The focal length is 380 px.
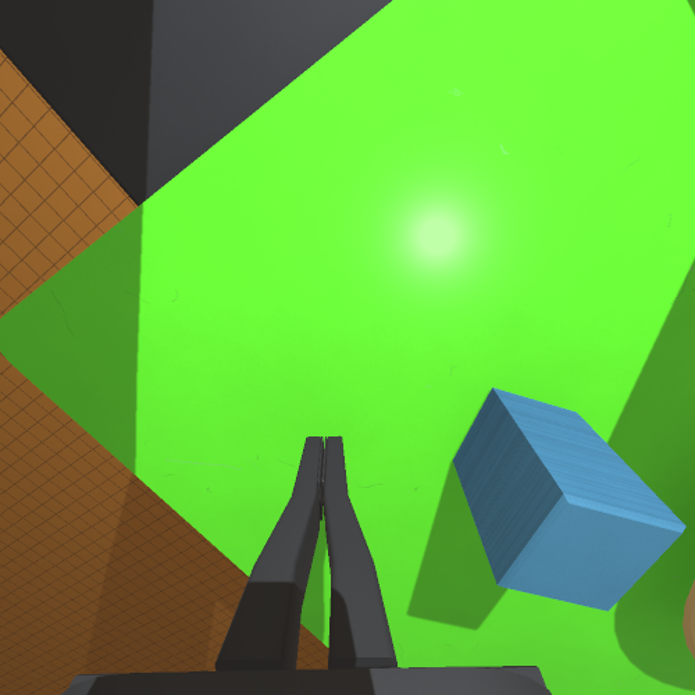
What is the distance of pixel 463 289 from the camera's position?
0.128m

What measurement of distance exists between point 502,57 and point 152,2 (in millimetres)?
94

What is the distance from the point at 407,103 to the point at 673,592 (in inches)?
10.04

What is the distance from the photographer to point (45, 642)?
1.492 meters

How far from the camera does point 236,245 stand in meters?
0.123

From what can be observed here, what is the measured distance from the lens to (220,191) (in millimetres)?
116

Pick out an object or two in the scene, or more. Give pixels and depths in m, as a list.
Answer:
- block (558, 503): 0.096 m

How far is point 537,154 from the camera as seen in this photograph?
0.366ft

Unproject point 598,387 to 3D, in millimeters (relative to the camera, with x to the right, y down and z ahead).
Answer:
(94, 15, 143)

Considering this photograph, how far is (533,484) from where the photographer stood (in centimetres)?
10.6

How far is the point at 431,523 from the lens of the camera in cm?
17.3

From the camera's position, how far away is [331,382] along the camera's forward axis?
144 millimetres

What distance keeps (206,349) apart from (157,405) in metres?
0.033

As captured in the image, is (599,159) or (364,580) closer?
(364,580)

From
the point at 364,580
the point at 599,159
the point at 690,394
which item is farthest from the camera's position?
the point at 690,394

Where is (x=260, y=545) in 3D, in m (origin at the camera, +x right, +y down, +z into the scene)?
(-0.041, 0.094, 0.180)

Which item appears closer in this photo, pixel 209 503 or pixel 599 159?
pixel 599 159
